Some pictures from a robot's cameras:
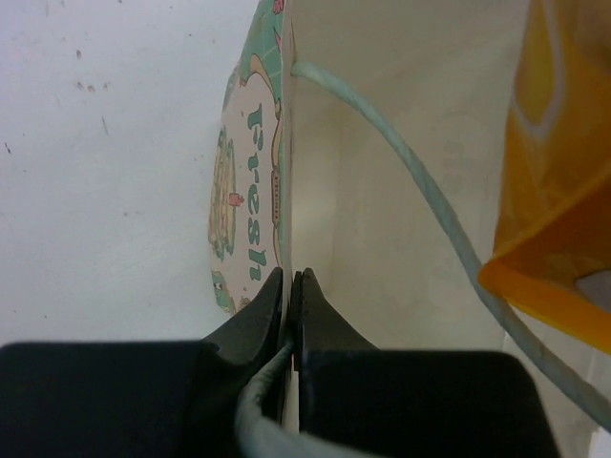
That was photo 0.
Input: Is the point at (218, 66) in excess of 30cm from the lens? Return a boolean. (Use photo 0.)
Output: true
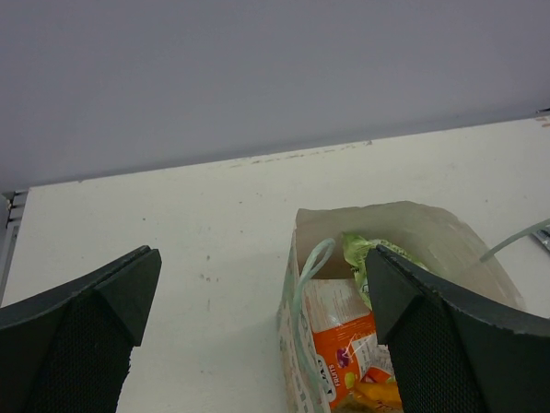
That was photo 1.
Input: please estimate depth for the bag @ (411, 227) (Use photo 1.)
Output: 34.0cm
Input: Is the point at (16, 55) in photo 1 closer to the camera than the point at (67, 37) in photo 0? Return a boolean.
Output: false
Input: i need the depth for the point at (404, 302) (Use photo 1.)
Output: 10.4cm
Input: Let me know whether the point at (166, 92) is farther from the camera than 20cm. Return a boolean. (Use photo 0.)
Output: true
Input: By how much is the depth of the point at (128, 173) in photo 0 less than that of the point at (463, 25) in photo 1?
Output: 20.1cm
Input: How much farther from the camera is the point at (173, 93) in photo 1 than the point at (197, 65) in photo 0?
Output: 17.7cm
